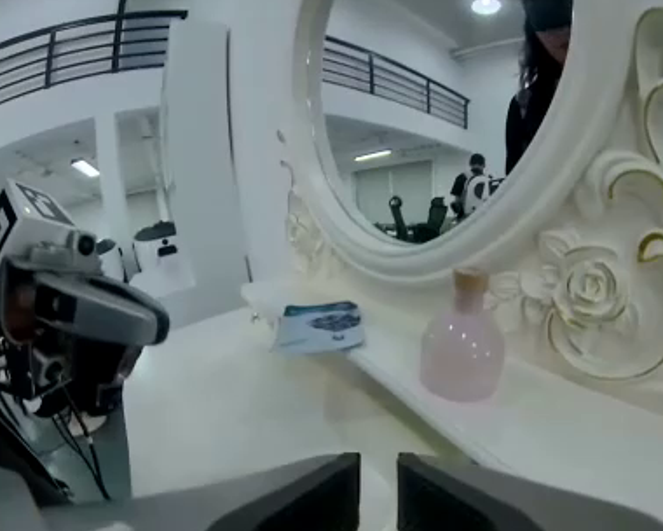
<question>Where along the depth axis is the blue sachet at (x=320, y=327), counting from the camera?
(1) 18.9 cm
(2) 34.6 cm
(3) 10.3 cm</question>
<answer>2</answer>
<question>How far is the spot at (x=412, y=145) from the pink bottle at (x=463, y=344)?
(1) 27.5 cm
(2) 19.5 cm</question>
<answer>1</answer>
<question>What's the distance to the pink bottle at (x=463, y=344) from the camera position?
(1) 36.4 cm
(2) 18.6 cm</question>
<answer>2</answer>
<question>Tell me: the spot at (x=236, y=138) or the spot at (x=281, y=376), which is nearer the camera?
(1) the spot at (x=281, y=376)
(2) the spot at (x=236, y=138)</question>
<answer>1</answer>
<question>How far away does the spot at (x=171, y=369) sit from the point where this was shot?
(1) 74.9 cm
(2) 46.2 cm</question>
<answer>2</answer>
